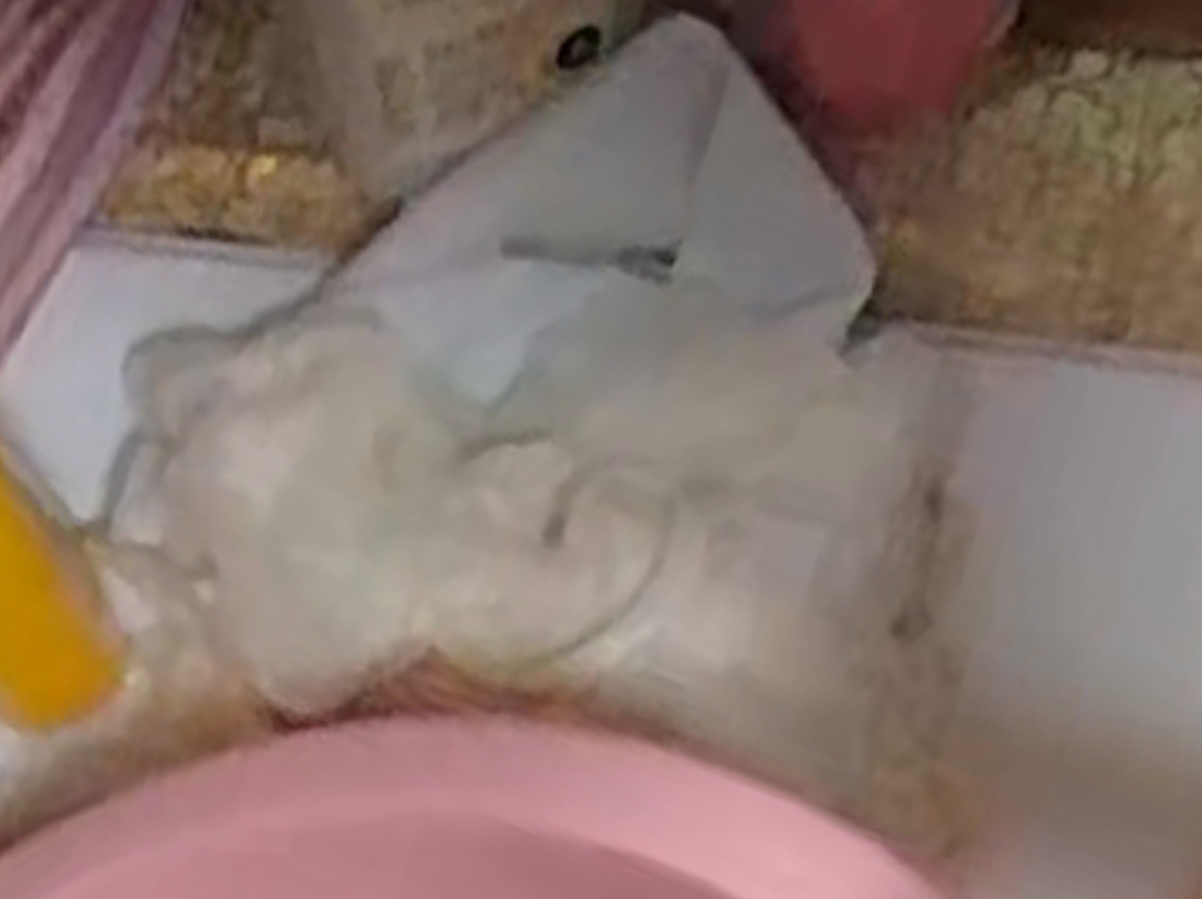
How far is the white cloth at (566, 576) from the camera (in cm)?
58.9
